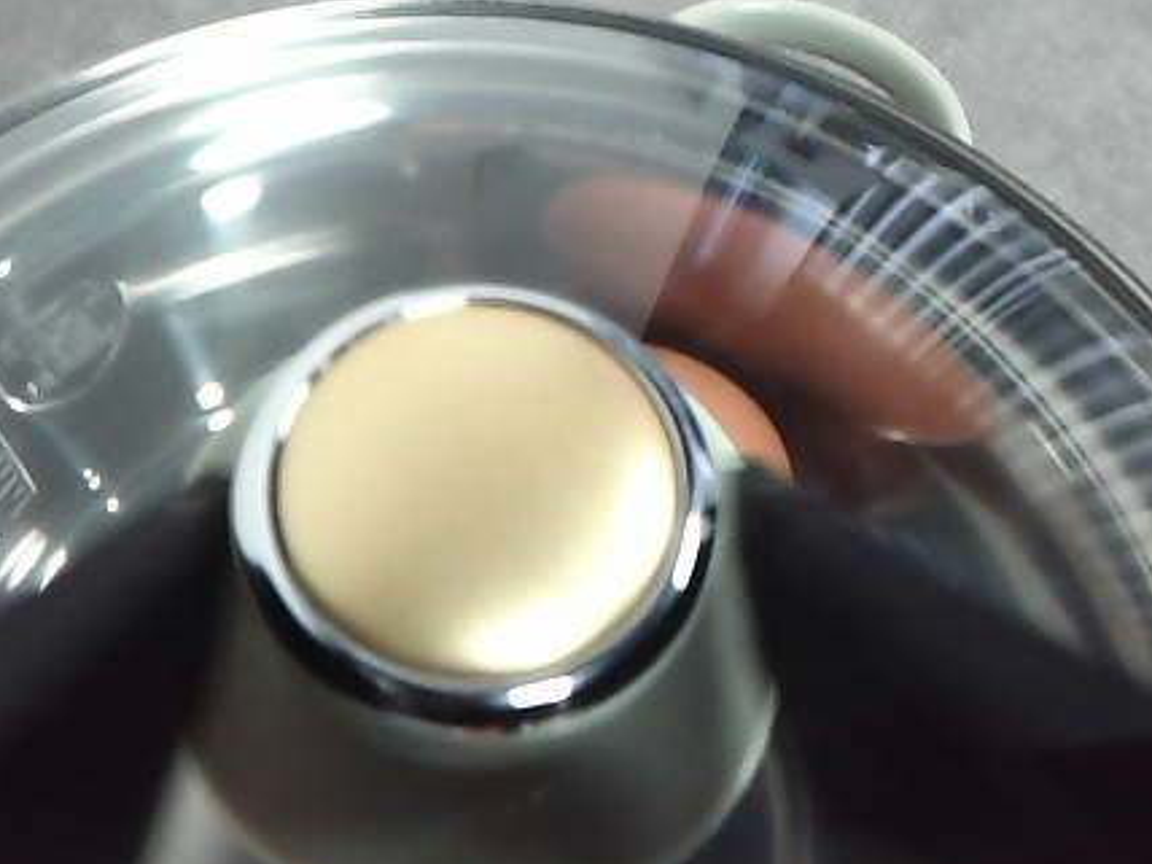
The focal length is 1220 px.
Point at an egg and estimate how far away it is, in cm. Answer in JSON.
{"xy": [733, 405], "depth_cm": 22.7}
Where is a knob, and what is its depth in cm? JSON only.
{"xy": [477, 485], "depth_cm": 11.4}
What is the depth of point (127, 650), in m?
0.097
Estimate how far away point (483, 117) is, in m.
0.222
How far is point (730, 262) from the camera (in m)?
0.223
